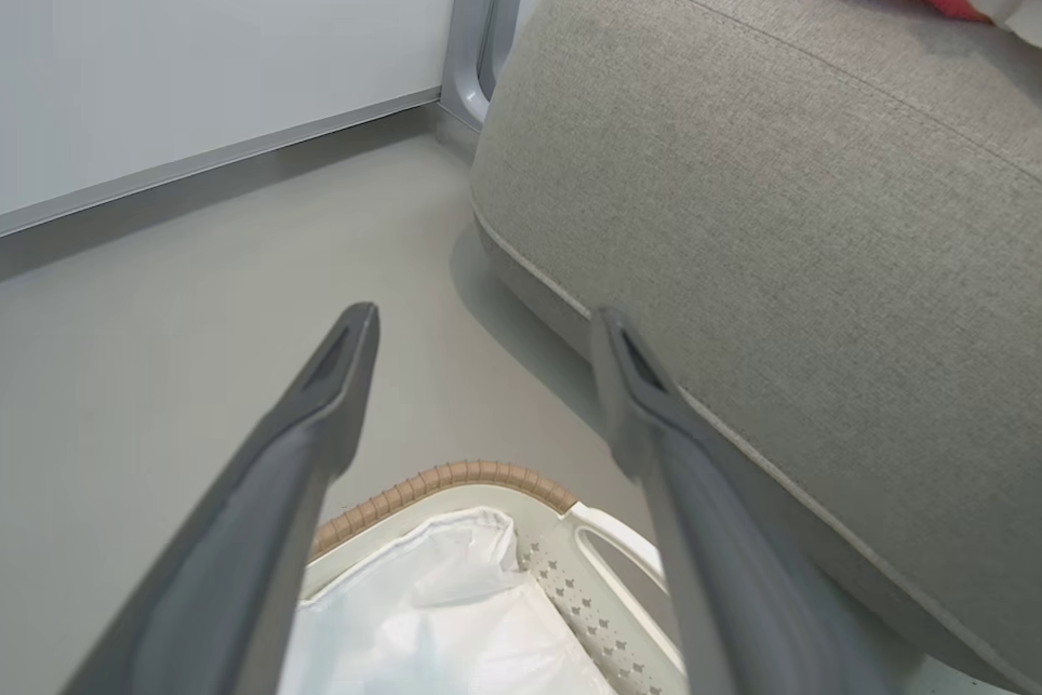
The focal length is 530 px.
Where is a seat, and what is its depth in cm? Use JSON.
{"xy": [857, 244], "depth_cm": 26.0}
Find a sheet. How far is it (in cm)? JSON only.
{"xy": [435, 624], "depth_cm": 29.3}
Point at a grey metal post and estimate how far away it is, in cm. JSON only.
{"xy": [485, 16], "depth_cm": 64.8}
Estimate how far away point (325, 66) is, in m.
0.537
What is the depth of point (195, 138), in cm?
48.5
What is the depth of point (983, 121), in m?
0.237
